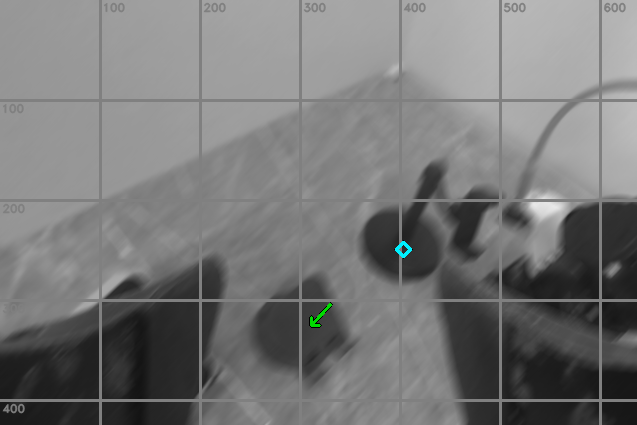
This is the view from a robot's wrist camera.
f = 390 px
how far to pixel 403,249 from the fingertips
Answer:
14.9 inches
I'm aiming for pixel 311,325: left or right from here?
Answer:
Left
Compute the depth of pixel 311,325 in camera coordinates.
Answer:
15.8 inches
